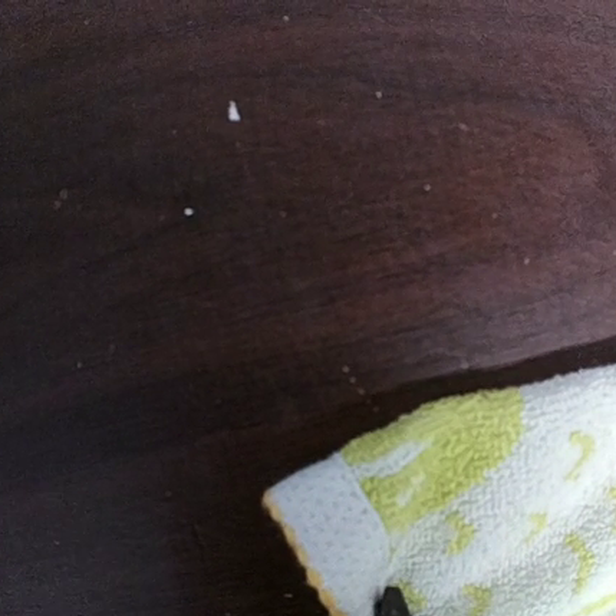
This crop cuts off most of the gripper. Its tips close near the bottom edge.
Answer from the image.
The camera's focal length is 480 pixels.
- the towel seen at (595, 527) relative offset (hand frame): right: 0.05 m, then up: 0.02 m, then forward: 0.00 m
